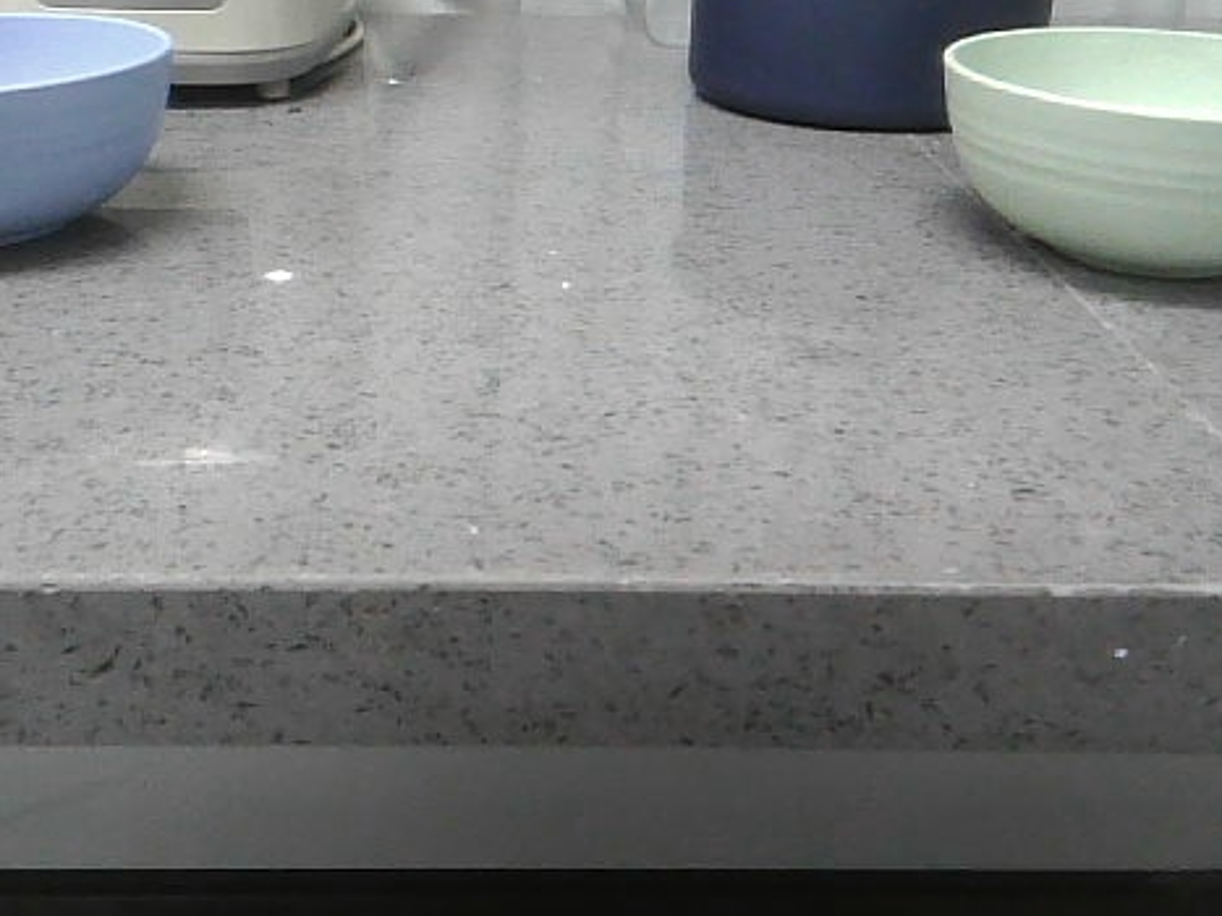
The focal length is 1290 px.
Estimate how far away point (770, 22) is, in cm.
54.3
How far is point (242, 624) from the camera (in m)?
0.246
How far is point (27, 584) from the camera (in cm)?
24.4
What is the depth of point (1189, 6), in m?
0.850
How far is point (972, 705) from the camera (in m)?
0.253
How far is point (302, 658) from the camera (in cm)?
24.9
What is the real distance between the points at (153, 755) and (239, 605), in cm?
6.2
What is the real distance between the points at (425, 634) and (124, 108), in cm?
22.2
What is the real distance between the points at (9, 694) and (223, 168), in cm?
36.9
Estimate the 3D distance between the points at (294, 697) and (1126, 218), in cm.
25.7
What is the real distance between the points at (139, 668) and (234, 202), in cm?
37.3
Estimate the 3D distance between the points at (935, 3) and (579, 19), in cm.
34.3
